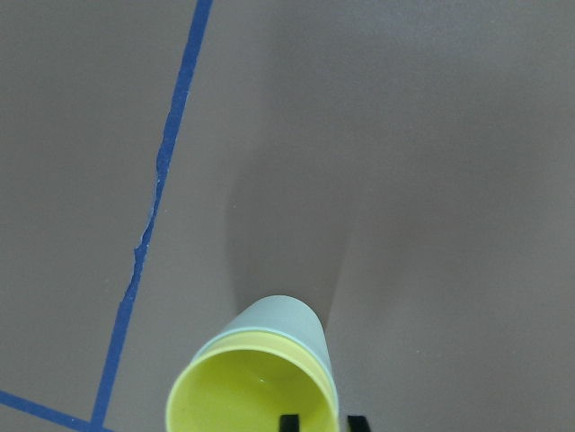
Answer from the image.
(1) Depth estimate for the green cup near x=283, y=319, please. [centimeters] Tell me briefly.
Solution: The green cup near x=283, y=319 lies at roughly 22.2 centimeters from the camera.
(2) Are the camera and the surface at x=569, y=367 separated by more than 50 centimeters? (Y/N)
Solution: N
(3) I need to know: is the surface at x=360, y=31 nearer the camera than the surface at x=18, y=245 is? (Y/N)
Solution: Y
